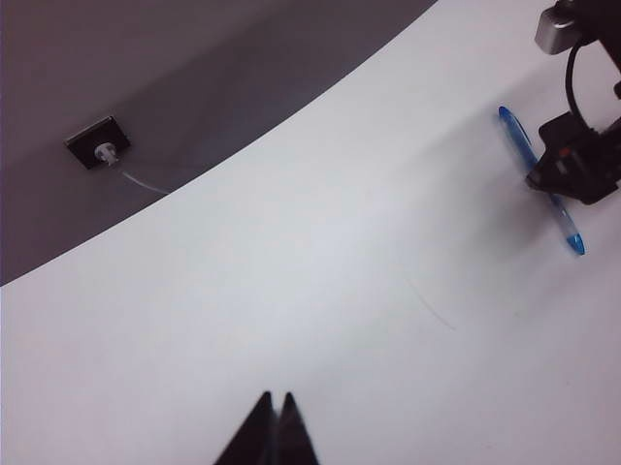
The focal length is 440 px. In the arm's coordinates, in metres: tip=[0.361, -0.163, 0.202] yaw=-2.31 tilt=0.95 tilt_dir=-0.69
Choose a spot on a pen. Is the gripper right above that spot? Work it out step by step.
Pen: pixel (570, 232)
Spot straight below the gripper: (322, 433)
Gap right in the picture ≈ 0.211 m
Gap up in the picture ≈ 0.164 m
Picture right, in the arm's axes = (cos(yaw), sin(yaw)) = (cos(-2.31), sin(-2.31)) = (-0.674, -0.739)
Picture up, in the arm's axes = (-sin(yaw), cos(yaw)) = (0.739, -0.674)
Move = gap right × picture right + gap up × picture up = 0.211 × (-0.674, -0.739) + 0.164 × (0.739, -0.674) = (-0.021, -0.266) m
New position = tip + move = (0.361, -0.163) + (-0.021, -0.266) = (0.340, -0.429) m
Length of the move = √((-0.021)² + (-0.266)²) = 0.267 m
Lined up (within 0.02 m)? 0.267 ≥ 0.02, so no
